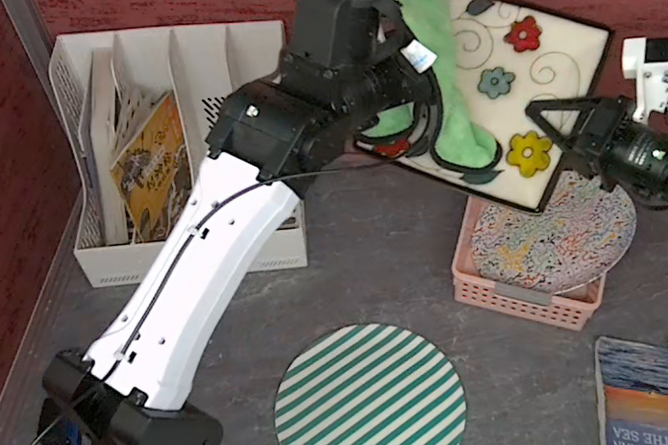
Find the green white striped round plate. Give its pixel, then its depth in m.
(366, 413), 0.929 m
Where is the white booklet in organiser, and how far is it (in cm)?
(101, 114), 94.8 cm
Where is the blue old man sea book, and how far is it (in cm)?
(655, 399), 93.6 cm
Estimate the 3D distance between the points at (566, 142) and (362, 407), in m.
0.477
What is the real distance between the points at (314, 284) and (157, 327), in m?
0.600
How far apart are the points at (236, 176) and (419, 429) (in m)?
0.537
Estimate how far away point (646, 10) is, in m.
1.034
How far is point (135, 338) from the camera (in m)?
0.472
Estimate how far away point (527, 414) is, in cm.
93.7
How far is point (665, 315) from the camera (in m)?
1.033
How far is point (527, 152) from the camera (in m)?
0.690
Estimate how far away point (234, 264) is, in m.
0.492
